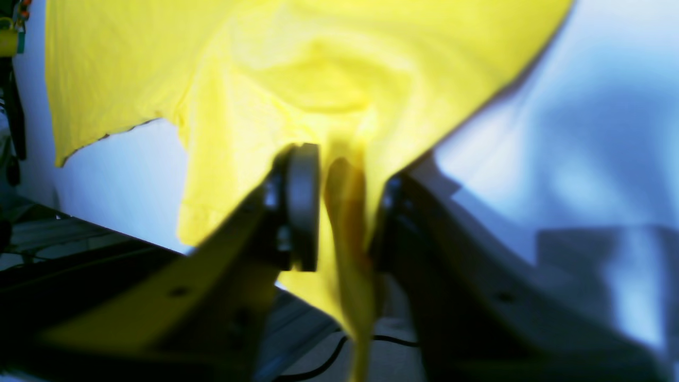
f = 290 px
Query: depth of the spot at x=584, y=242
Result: approximately 9.3 centimetres
